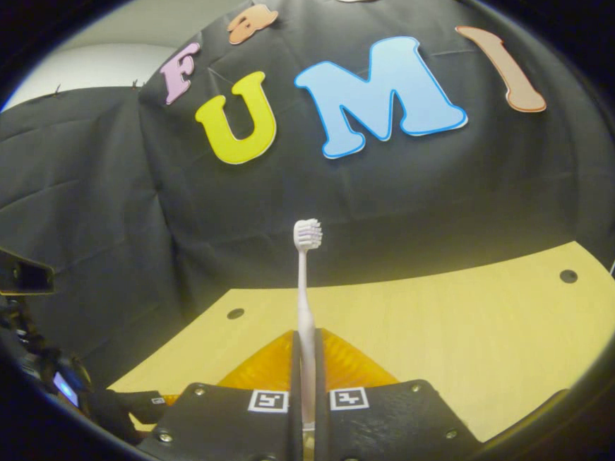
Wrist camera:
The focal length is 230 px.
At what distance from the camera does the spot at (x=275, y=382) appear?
7.8 centimeters.
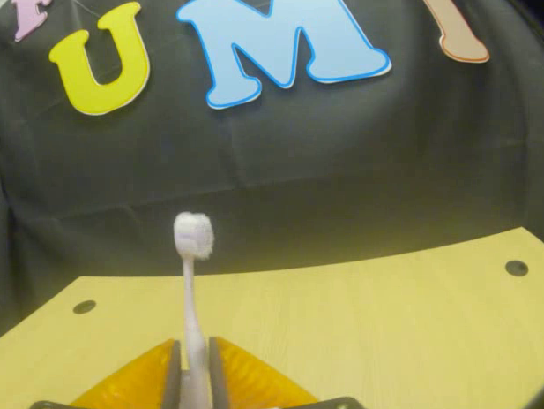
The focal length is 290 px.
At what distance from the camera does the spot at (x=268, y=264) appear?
61.2 centimeters.
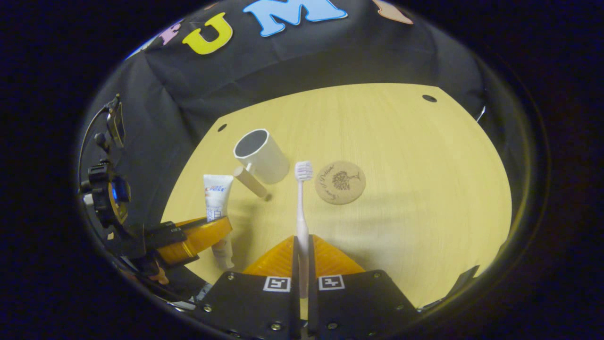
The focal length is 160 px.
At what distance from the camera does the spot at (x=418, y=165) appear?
24.2 centimeters.
